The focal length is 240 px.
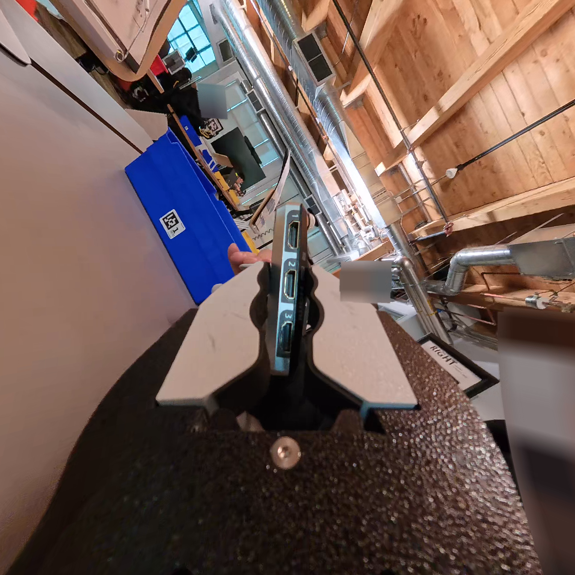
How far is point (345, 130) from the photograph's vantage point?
3.57 metres

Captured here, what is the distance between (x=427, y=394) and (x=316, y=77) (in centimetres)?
446.7

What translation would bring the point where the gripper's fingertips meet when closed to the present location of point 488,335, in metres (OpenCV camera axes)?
(2.910, 0.704, 3.357)

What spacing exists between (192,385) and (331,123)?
438.9 centimetres

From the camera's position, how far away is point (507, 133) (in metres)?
2.37

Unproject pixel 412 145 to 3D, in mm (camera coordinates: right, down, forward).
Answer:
(1636, -1859, 3149)

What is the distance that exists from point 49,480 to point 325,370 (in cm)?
14.6

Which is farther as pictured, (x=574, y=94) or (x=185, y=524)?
(x=574, y=94)

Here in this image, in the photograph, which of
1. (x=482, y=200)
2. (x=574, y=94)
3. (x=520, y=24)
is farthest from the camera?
(x=482, y=200)

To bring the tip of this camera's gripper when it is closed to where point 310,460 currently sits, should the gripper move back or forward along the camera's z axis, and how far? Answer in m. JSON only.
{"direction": "back", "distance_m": 0.095}

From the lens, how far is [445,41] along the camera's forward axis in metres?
2.45

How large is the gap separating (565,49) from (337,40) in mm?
3227

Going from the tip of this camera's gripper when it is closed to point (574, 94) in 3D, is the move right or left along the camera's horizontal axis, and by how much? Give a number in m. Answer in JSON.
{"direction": "right", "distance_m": 2.183}

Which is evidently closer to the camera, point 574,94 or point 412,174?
point 574,94

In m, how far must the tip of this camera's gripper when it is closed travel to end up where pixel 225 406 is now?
0.09

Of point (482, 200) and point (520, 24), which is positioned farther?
point (482, 200)

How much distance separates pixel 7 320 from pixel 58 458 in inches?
3.11

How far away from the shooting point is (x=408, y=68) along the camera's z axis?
9.774ft

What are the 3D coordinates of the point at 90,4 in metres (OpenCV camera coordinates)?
(-0.211, -0.304, 0.259)

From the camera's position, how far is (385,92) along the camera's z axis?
3.50m

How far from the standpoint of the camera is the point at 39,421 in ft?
0.40

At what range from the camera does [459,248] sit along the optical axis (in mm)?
3819

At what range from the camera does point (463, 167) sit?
2.86 m

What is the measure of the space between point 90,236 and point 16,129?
11.1 centimetres

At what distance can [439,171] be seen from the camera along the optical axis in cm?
337.4

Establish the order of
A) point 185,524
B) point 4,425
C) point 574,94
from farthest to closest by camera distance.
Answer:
point 574,94 → point 4,425 → point 185,524

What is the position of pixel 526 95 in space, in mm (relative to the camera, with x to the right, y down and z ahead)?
(2062, -1655, 2078)
